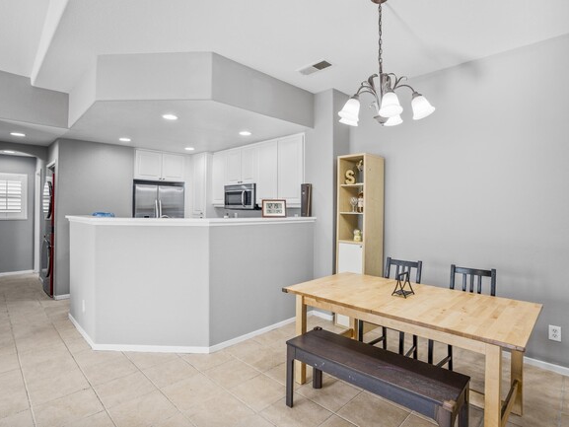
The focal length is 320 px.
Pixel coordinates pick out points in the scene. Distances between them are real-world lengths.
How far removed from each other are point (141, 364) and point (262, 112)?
8.91 feet

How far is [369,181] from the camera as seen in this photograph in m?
3.59

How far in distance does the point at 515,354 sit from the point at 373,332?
1578 mm

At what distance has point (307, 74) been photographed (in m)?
3.54

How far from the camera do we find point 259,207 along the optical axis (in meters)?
4.94

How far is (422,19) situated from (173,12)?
6.24ft

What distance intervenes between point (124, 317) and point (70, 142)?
10.4 feet

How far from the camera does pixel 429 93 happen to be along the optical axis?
3500 millimetres

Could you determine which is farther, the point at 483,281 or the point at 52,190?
the point at 52,190

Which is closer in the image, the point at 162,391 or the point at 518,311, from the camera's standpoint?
the point at 518,311

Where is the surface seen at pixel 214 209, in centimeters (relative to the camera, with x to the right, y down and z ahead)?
(-127, -7, 587)

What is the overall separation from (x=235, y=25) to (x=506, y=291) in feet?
11.0

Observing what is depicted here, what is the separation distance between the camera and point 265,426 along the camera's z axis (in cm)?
205

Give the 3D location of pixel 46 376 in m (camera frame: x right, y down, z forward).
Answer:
(-1.92, 1.32, 2.60)

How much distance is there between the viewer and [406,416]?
2151 mm

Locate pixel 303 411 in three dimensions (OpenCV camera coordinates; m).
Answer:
(0.13, 1.35, 2.20)

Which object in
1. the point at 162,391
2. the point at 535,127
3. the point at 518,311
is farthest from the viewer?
the point at 535,127

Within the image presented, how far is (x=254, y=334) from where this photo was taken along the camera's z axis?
345 cm

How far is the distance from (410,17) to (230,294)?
9.37 ft

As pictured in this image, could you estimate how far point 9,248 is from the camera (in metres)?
6.24

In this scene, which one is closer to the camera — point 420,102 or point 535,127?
point 420,102

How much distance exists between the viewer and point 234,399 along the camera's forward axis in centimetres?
233

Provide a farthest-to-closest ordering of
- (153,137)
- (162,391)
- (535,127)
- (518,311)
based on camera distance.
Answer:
(153,137)
(535,127)
(162,391)
(518,311)
